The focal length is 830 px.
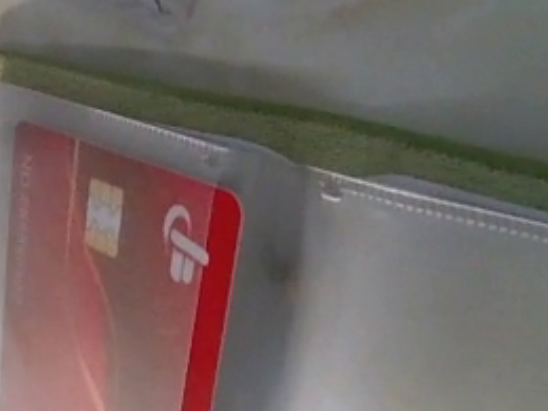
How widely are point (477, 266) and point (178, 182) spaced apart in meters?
0.04

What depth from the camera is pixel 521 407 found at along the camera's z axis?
0.10 meters

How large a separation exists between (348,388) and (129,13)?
0.230 feet

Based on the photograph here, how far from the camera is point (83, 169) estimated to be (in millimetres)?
128

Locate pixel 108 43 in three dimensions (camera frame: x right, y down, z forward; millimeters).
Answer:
(-28, -27, 140)

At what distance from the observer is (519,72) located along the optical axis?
10.3 cm

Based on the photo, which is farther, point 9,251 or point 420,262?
point 9,251

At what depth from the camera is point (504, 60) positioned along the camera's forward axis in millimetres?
104

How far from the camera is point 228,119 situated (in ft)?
0.41

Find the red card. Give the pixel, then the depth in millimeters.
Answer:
(116, 348), 125 millimeters

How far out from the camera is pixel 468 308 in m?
0.10

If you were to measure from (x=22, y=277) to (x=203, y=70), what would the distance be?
48 millimetres

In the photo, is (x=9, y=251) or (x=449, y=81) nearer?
(x=449, y=81)

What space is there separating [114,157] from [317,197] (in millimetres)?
33

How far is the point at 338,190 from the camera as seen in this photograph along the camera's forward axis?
0.353 feet

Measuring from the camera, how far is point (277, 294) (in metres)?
0.11

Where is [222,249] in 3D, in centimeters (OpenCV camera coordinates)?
(-0.7, 0.6, 11.0)

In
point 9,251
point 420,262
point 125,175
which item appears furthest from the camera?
point 9,251
